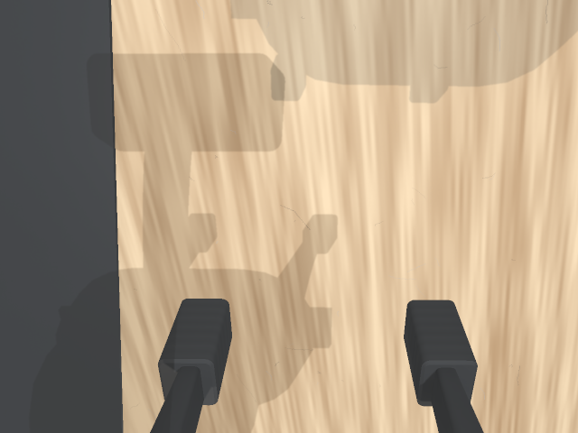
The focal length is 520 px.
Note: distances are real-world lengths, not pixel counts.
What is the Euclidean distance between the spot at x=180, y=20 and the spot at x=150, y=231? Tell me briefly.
Just about 87 mm.
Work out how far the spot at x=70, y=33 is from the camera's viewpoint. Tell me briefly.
Looks like 187 mm.
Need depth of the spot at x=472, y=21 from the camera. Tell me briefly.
Estimated at 176 mm.
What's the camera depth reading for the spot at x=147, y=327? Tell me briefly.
244 mm or so.
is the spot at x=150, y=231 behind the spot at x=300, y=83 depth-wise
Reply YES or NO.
YES
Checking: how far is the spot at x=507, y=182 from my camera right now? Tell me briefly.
Approximately 200 mm.
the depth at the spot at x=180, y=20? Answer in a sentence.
It's about 184 mm away.
